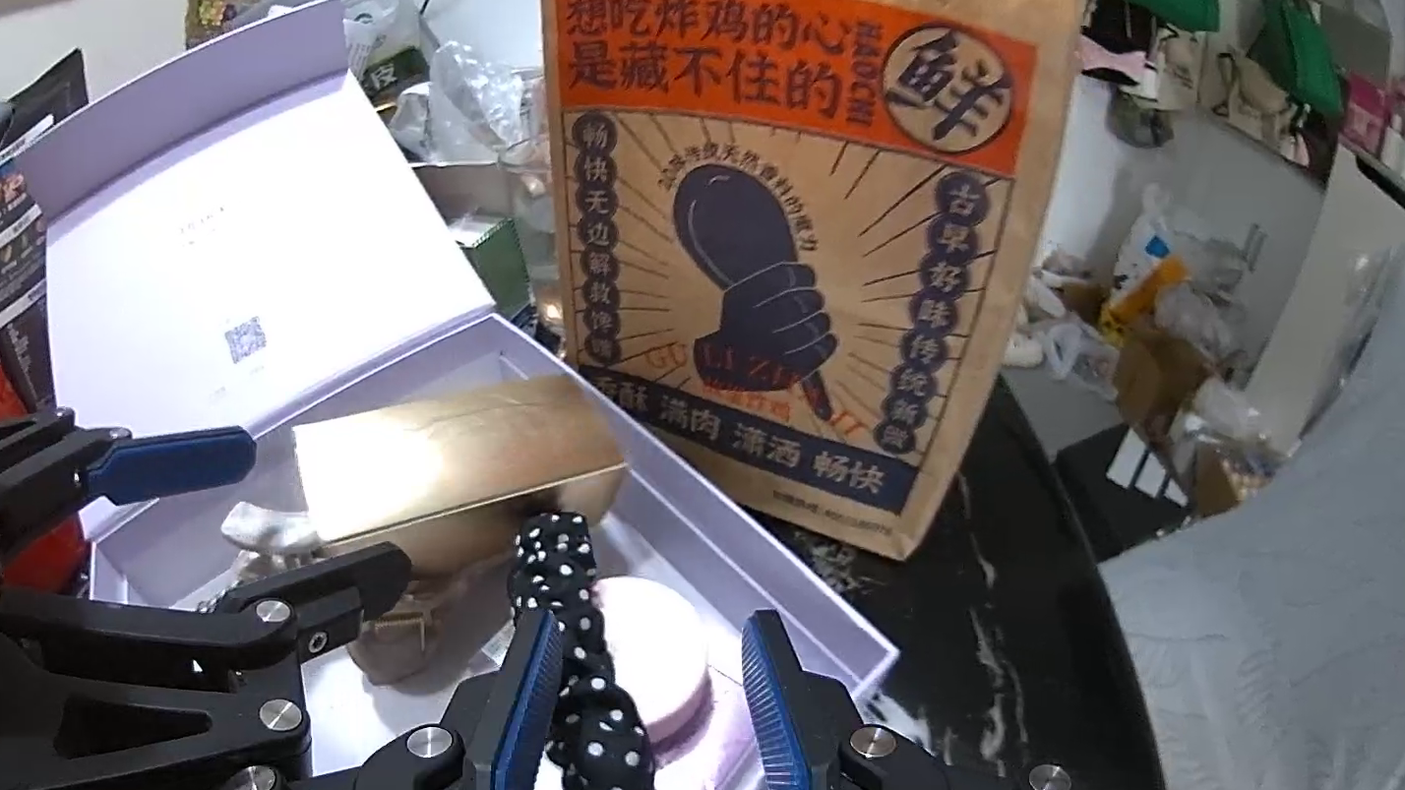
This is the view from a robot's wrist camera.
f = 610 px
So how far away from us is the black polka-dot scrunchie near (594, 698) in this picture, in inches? 5.3 in
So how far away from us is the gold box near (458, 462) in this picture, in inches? 6.9 in
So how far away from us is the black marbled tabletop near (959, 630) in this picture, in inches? 8.0 in
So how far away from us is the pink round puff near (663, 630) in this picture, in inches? 6.7 in
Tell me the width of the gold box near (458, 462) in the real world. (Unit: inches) 2.2 in
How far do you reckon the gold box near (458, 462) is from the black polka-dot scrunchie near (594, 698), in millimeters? 82 mm
